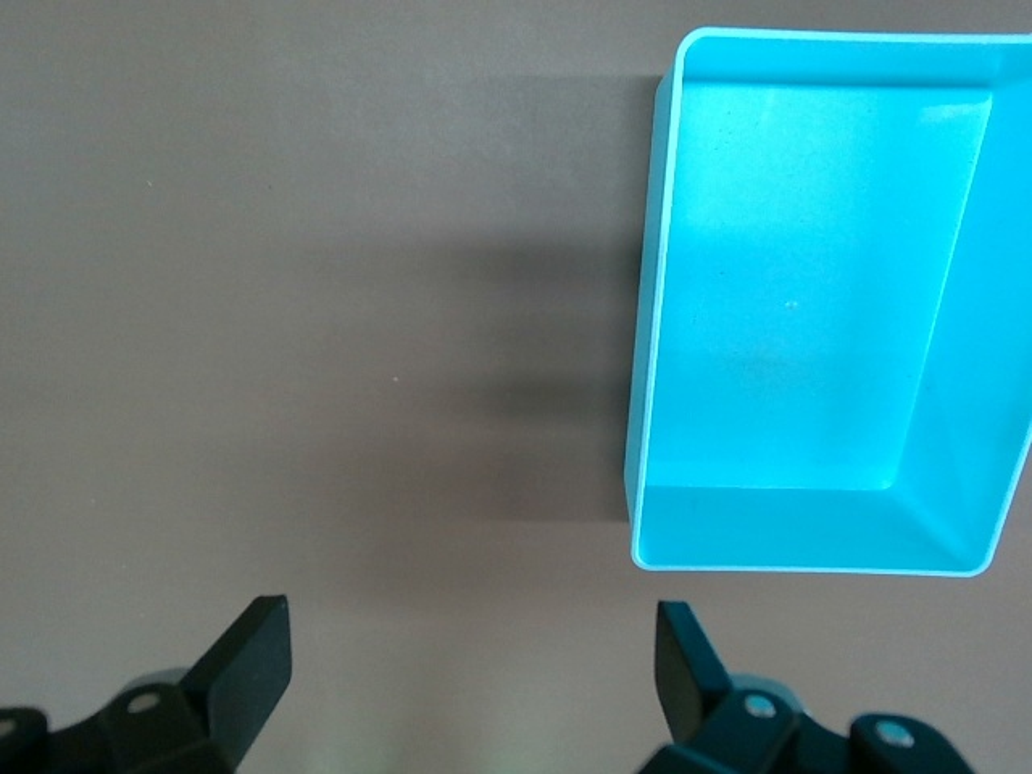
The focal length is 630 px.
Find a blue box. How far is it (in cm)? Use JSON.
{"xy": [832, 386], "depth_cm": 47.8}
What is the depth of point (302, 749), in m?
0.609
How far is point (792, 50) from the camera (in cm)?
34.3
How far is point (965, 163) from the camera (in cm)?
42.3
